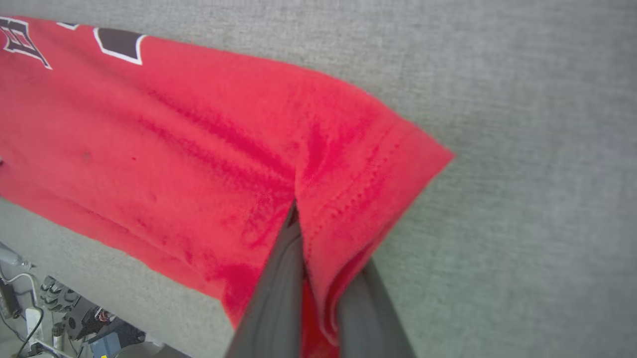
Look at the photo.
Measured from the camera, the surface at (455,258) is 9.8 centimetres away.
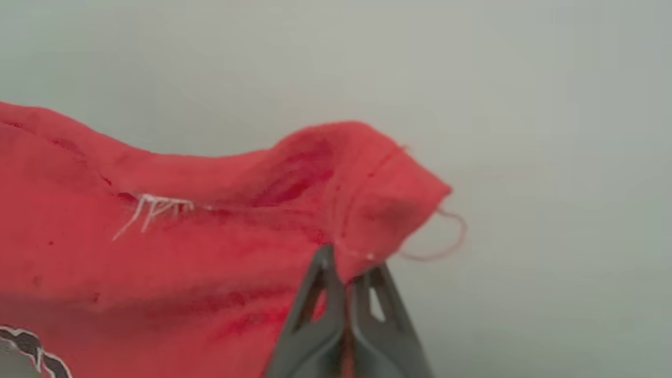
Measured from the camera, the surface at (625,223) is 29.1 centimetres away.
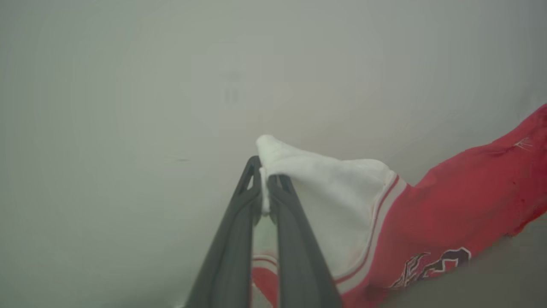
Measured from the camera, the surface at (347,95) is 38.5 centimetres away.
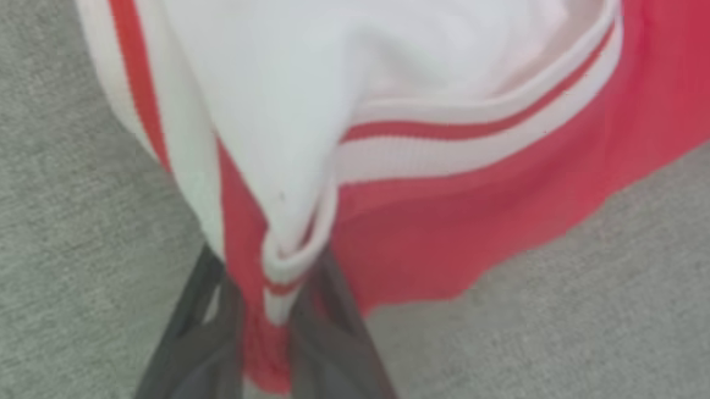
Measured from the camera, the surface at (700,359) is 16.4 centimetres away.
